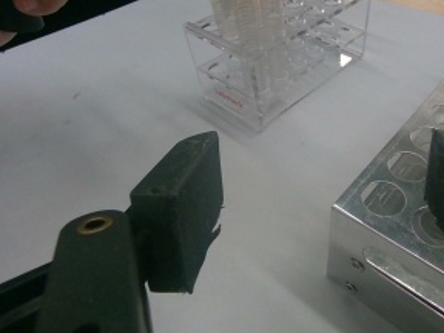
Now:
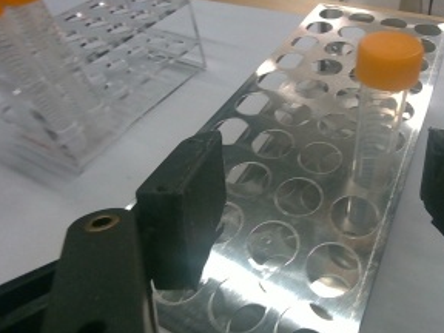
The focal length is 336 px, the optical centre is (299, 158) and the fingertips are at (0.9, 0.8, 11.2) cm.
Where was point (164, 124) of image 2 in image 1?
[328, 102]
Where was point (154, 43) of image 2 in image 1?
[327, 29]
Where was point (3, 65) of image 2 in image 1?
[239, 31]
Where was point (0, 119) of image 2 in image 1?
[205, 75]
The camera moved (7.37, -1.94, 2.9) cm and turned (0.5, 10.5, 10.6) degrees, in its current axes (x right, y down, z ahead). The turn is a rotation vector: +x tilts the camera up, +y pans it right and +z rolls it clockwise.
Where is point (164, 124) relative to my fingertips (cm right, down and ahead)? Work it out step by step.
Same point in image 1: (328, 102)
Lens distortion: small
Corrected for the turn = (328, 102) rotated by (-0.5, -10.5, -10.6) degrees = (256, 106)
Disparity in x = 256 - 164 = 92 px
Pixels from centre = 256 - 299 = -43 px
Depth = (focal length * move right - pixels from centre * move ahead) / disparity = (336 * 7.37 - (-43) * 2.9) / 92 = (2476.32 - (-124.7)) / 92 = 2601.02 / 92 = 28.3 cm
Right of the camera = (x - centre x) * depth / focal length = (164 - 299) * 28.3 / 336 = -11.4 cm
Down from the camera = (y - centre y) * depth / focal length = (124 - 158) * 28.3 / 336 = -2.9 cm
Offset = (right, down, depth) - fingertips = (-11.4, -2.9, 28.3) - (0.9, 0.8, 11.2) = (-12.3, -3.7, 17.1) cm
Would the fingertips close on that exact spot? no
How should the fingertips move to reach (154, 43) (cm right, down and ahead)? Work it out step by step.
Same point in image 1: (327, 29)
Lens distortion: small
Corrected for the turn = (327, 29) rotated by (-0.5, -10.5, -10.6) degrees = (241, 34)
Disparity in x = 241 - 154 = 87 px
Pixels from centre = 241 - 299 = -58 px
Depth = (focal length * move right - pixels from centre * move ahead) / disparity = (336 * 7.37 - (-58) * 2.9) / 87 = (2476.32 - (-168.2)) / 87 = 2644.52 / 87 = 30.4 cm
Right of the camera = (x - centre x) * depth / focal length = (154 - 299) * 30.4 / 336 = -13.1 cm
Down from the camera = (y - centre y) * depth / focal length = (43 - 158) * 30.4 / 336 = -10.4 cm
Offset = (right, down, depth) - fingertips = (-13.1, -10.4, 30.4) - (0.9, 0.8, 11.2) = (-14.0, -11.2, 19.2) cm
Would the fingertips close on that exact spot? no
